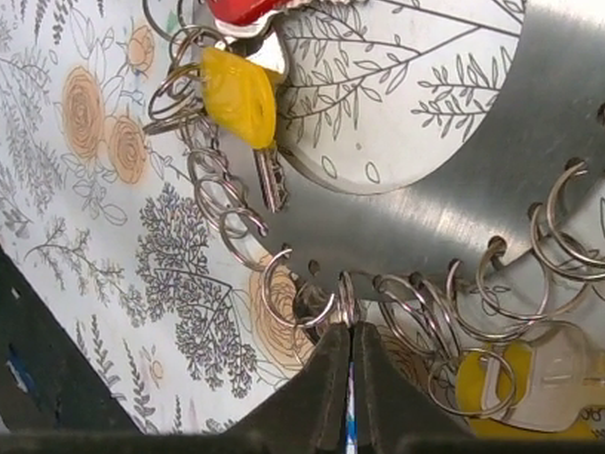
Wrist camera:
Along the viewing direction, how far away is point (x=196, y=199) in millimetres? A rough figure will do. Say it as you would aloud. two hundred ten millimetres
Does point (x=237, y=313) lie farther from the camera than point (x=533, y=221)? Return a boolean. true
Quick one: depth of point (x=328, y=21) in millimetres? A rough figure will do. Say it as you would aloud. one hundred fifty-eight millimetres
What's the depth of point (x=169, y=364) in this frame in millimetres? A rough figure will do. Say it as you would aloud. two hundred thirty-six millimetres
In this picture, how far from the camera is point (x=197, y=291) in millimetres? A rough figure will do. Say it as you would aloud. two hundred seventeen millimetres
